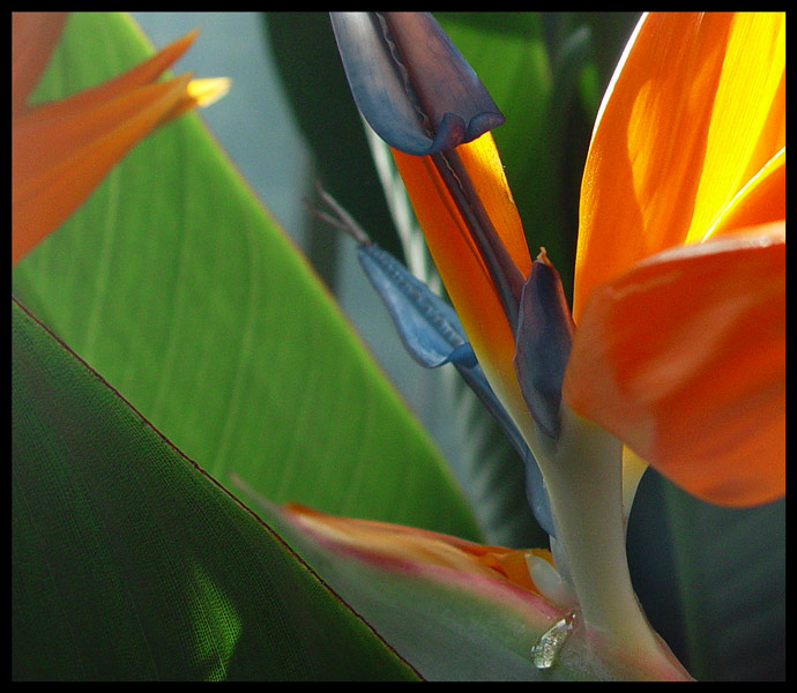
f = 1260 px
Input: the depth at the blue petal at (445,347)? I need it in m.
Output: That's 0.301 meters.
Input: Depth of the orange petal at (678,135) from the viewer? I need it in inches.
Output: Roughly 10.9 inches.
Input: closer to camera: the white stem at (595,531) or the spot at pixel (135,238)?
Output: The white stem at (595,531) is nearer the lens.
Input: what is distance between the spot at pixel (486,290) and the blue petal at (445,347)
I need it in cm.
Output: roughly 3.3 centimeters
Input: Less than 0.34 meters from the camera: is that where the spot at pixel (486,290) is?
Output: yes
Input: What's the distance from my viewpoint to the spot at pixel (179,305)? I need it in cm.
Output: 38.4 centimeters.
